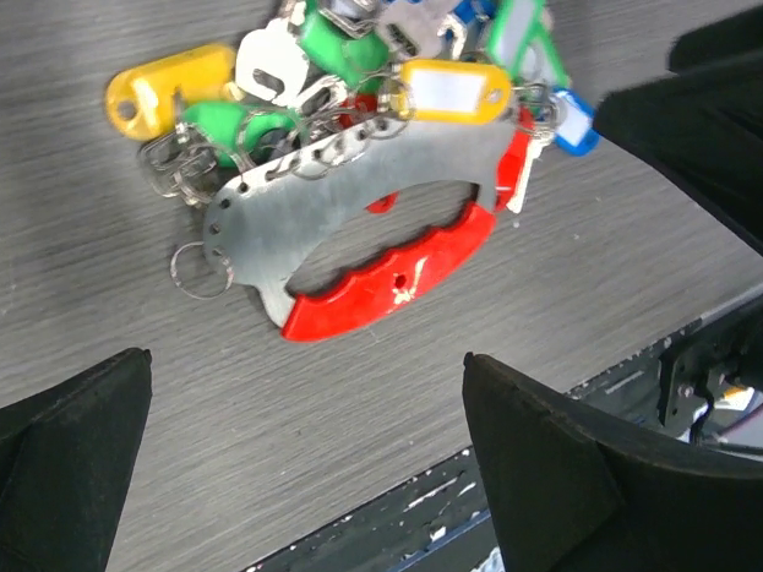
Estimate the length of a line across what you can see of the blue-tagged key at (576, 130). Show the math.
Actual span ≈ 3.2 cm
Edge pixels: (574, 93), (578, 156)
Apparent span = √((578 - 574)² + (156 - 93)²) = 63 px
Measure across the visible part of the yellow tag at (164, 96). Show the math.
Actual span ≈ 4.3 cm
Edge pixels: (107, 114), (232, 75)
Apparent span = √((232 - 107)² + (114 - 75)²) = 131 px
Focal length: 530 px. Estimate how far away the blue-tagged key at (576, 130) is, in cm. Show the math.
Distance from the camera = focal length × actual span / apparent span = 530 × 3.2 / 63 = 26.9 cm
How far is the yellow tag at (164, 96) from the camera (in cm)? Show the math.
Distance from the camera = focal length × actual span / apparent span = 530 × 4.3 / 131 = 17.4 cm
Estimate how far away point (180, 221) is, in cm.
19.2
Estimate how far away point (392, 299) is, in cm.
24.0
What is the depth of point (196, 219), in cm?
19.4
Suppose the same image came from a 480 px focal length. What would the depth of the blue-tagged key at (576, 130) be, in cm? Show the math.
Distance from the camera = focal length × actual span / apparent span = 480 × 3.2 / 63 = 24.4 cm
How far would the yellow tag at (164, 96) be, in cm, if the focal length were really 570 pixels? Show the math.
Distance from the camera = focal length × actual span / apparent span = 570 × 4.3 / 131 = 18.7 cm
